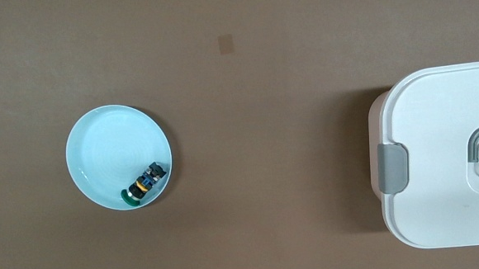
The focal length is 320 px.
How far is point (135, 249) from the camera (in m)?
0.599
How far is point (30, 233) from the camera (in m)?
0.598
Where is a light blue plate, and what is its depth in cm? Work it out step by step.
Position in the image: (113, 143)
Endpoints: (66, 157), (171, 157)
Apparent size = 171 - 66 = 105 px
Physical size: about 18.1 cm
Distance = focal length * physical size / apparent size = 320 * 18.1 / 105 = 55.2 cm
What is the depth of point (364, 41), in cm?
52.1
